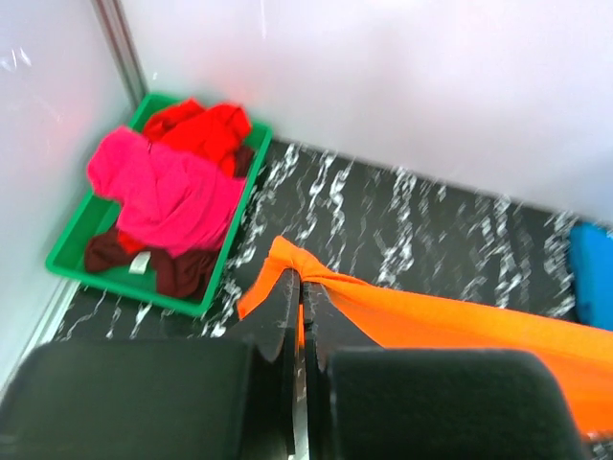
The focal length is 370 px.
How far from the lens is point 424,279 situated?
68.0 centimetres

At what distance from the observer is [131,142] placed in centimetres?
61.1

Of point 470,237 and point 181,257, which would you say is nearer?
point 181,257

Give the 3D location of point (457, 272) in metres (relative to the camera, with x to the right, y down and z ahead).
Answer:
(0.279, 0.073, 0.696)

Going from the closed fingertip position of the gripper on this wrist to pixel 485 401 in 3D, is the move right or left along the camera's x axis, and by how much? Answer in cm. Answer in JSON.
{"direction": "right", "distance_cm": 1.7}

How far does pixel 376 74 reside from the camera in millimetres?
578

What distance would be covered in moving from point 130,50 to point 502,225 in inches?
30.09

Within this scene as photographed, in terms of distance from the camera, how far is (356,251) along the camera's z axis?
2.246ft

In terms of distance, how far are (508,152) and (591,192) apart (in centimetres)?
20.7

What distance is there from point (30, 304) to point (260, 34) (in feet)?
1.747

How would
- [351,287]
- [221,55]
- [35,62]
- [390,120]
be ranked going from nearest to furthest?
[351,287], [35,62], [221,55], [390,120]

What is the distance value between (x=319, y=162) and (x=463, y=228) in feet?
1.036

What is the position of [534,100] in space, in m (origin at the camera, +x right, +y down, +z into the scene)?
(0.346, -0.204, 0.564)

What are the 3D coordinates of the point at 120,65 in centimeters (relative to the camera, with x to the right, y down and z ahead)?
(-31.9, -28.5, 62.8)

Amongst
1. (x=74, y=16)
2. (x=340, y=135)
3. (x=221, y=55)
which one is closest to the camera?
(x=74, y=16)

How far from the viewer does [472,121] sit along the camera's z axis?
62.5cm

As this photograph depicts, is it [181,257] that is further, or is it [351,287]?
[181,257]

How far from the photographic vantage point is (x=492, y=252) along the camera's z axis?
0.726 meters

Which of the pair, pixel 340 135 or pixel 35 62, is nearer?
pixel 35 62

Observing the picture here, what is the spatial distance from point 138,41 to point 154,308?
17.27 inches

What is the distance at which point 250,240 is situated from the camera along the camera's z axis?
2.181 feet

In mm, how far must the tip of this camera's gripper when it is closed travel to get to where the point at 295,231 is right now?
536

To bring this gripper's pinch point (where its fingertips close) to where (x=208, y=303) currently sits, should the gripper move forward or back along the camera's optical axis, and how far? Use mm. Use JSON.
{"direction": "forward", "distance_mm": 397}

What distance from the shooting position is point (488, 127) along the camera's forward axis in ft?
2.071

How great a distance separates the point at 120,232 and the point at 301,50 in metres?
0.400

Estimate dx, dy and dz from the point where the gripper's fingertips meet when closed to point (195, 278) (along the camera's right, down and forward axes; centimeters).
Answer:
(-17.3, 5.1, 43.2)

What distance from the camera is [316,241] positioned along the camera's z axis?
2.236ft
